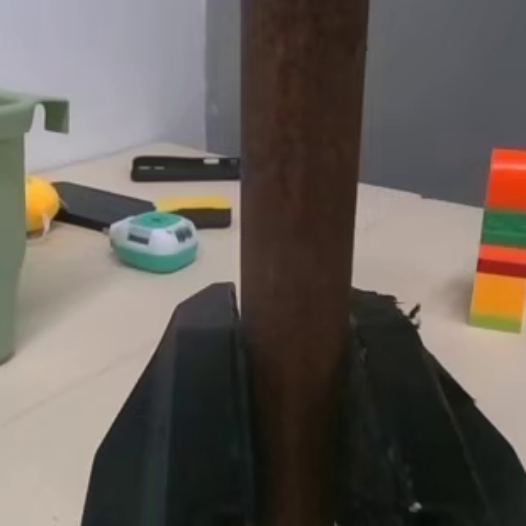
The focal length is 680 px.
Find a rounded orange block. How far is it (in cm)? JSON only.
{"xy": [518, 172], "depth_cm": 39.3}
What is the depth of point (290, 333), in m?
0.07
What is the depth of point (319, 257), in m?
0.07
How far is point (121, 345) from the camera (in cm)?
40.0
